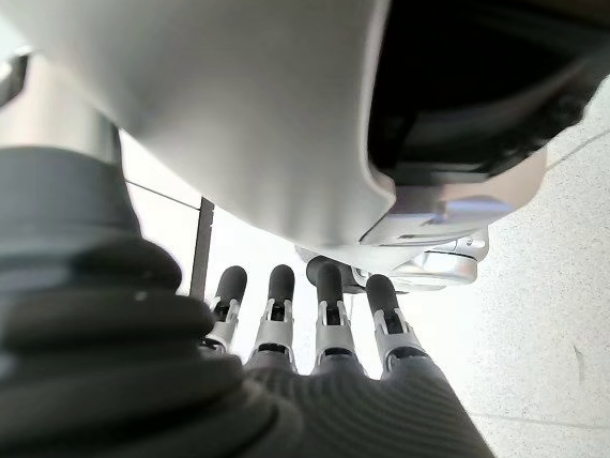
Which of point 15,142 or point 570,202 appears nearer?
point 15,142

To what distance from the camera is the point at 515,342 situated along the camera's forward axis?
0.54 meters

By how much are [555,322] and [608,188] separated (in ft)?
0.77

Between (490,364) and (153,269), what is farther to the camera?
(490,364)

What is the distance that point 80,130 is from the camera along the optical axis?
0.06 metres

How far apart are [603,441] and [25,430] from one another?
2.299 feet

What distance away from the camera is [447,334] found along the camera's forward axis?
0.55 meters

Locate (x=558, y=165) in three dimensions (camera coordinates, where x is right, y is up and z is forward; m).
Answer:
(0.422, 0.109, 0.584)

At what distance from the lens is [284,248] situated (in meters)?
0.59

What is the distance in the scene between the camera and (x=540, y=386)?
528 mm

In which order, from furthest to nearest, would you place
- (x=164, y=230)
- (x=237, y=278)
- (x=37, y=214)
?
(x=164, y=230), (x=237, y=278), (x=37, y=214)

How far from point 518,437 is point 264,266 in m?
0.44

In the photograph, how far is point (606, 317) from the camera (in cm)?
53.8

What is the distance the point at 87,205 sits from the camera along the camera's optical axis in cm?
5.7

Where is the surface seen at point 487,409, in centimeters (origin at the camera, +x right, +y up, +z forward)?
(26.3, -25.9, 52.5)

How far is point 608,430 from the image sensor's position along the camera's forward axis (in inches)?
20.19

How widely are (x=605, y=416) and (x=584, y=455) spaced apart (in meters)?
0.06

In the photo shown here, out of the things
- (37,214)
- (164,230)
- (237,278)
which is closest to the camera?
(37,214)

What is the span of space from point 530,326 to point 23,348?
25.19 inches

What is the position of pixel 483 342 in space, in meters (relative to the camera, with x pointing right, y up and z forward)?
(0.271, -0.172, 0.543)

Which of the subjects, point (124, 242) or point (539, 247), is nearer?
point (124, 242)

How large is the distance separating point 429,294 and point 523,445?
0.23 meters

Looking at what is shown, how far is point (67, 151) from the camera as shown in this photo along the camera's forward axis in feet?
0.20
